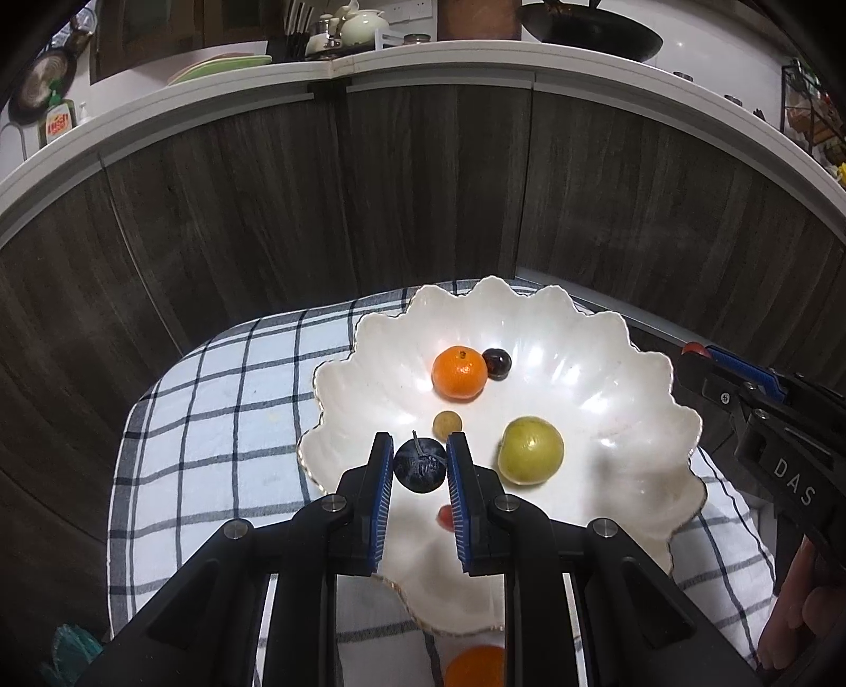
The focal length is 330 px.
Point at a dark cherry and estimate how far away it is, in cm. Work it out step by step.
Position in the image: (497, 361)
Edges: (494, 348), (502, 378)
Size in the image = sqrt((502 - 494)^2 + (378 - 348)^2) = 31 px
Actual size ≈ 2.8 cm
Depth = focal length * actual size / size in the image = 330 * 2.8 / 31 = 29.8 cm
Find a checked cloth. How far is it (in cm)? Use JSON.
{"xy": [210, 439], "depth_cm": 24.9}
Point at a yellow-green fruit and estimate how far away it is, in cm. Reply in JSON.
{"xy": [533, 444], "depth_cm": 19.4}
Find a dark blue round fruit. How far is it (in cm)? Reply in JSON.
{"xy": [421, 473], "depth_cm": 11.3}
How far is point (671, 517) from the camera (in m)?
0.14
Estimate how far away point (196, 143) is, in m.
0.31
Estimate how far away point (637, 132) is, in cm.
28.1
